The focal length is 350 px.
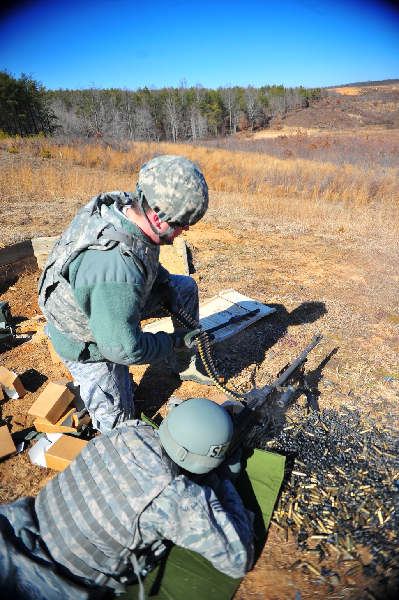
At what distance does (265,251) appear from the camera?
8.18 m

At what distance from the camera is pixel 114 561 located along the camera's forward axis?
6.07 feet

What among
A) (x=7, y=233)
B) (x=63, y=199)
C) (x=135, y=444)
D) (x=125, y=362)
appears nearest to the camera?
(x=135, y=444)

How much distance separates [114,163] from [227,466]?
58.4 feet

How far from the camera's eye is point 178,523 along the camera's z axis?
6.01 feet

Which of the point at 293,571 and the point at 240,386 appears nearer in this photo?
the point at 293,571

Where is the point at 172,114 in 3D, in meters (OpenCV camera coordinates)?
(-2.91, -19.81, 37.08)

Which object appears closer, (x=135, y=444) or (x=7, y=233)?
(x=135, y=444)

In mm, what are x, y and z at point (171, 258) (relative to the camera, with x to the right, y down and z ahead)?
(-557, -834, 6886)

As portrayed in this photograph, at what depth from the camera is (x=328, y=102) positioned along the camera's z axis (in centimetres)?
4643

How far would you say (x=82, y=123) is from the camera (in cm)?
2827

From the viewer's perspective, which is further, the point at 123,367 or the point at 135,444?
the point at 123,367

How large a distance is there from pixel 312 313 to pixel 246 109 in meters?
44.4

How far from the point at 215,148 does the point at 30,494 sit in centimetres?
2606

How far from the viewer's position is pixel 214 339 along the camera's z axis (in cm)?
452

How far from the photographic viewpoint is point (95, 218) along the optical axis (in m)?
2.47

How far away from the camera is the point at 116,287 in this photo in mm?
2202

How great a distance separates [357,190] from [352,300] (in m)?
7.93

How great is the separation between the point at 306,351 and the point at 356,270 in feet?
13.3

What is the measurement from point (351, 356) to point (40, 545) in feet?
12.9

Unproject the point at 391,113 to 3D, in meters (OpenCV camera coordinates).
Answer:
(21.88, -21.19, 39.47)

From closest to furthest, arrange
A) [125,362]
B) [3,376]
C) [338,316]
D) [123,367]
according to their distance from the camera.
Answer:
1. [125,362]
2. [123,367]
3. [3,376]
4. [338,316]

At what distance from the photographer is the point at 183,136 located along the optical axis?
37984 millimetres
